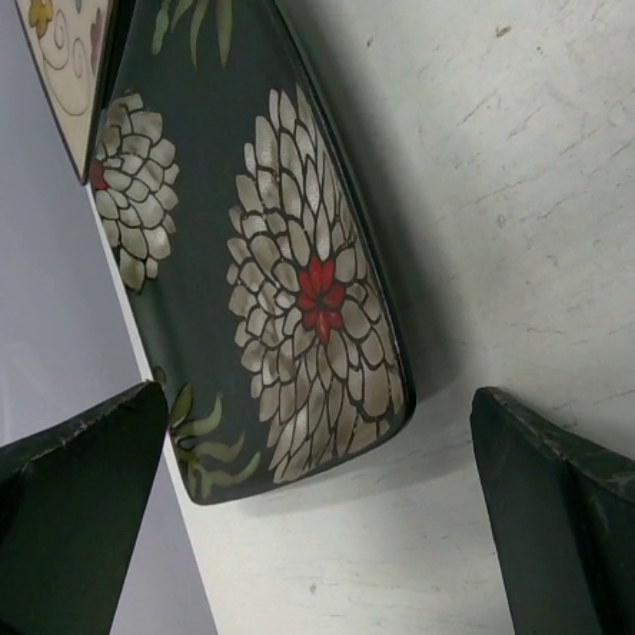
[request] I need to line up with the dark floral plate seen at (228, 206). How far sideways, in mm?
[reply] Left 40 mm
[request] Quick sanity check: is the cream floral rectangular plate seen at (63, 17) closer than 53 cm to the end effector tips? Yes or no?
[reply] Yes
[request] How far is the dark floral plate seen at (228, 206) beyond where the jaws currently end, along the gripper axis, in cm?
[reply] Roughly 10.3 cm
